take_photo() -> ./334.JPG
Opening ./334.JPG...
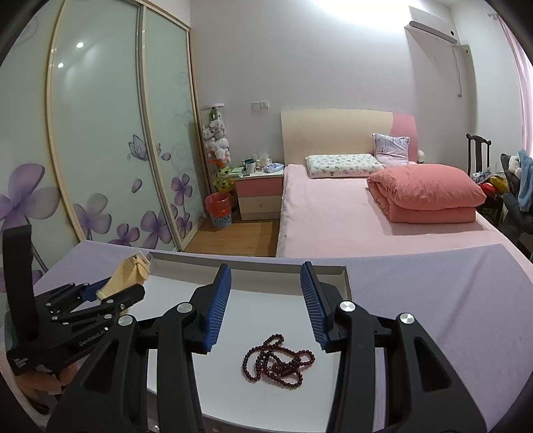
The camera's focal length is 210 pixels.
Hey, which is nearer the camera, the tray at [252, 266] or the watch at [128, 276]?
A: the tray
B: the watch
B
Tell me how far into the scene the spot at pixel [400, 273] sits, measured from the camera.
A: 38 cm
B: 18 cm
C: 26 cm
C
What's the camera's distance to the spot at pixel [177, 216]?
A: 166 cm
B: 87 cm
A
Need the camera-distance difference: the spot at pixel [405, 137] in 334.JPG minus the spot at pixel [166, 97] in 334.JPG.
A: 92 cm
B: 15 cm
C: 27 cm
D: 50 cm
C
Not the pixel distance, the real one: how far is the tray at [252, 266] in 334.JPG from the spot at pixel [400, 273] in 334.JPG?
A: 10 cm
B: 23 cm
B
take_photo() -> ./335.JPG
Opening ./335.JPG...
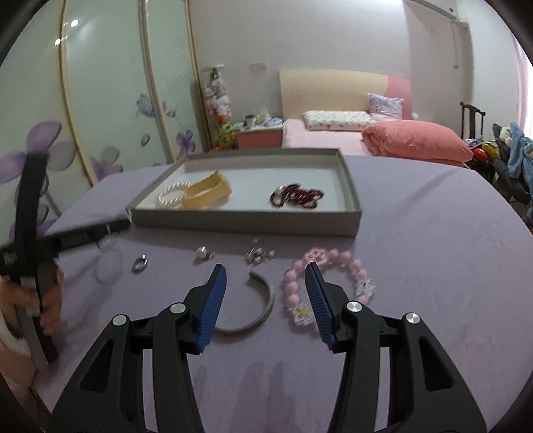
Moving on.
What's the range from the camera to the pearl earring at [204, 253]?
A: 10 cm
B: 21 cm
B
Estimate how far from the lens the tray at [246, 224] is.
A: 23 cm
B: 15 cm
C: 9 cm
A
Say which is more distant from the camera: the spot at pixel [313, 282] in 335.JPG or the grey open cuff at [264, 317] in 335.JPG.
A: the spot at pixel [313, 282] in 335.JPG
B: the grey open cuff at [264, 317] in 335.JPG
B
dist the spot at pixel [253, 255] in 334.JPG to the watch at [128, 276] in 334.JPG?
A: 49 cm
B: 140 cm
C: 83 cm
B
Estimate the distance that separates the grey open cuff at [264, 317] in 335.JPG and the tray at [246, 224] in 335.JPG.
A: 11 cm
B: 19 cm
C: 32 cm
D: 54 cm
A
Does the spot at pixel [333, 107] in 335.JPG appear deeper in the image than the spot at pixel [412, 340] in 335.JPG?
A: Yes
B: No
A
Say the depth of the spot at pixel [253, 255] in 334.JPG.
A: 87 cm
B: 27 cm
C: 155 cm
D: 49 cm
C
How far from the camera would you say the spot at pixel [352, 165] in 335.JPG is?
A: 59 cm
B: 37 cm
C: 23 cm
B
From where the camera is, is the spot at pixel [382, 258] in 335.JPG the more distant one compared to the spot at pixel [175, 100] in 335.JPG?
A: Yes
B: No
B
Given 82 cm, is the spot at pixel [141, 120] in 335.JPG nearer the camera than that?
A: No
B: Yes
A
